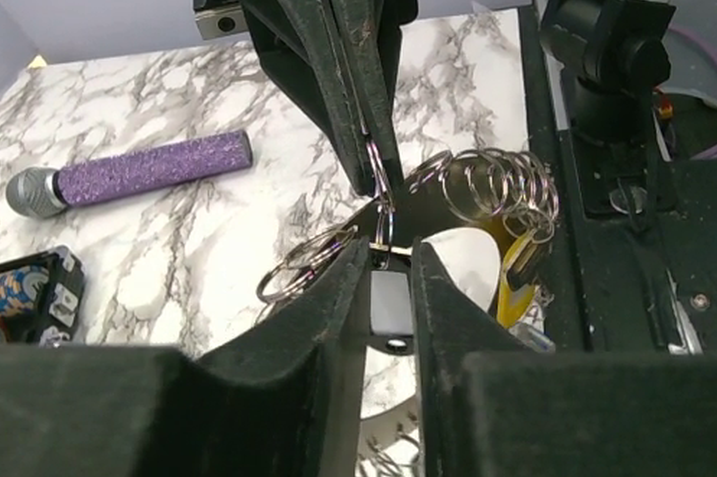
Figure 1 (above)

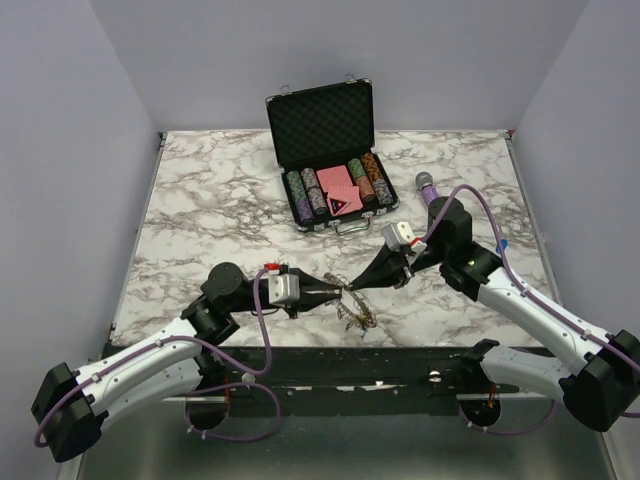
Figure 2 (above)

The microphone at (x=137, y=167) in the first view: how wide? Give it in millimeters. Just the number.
41
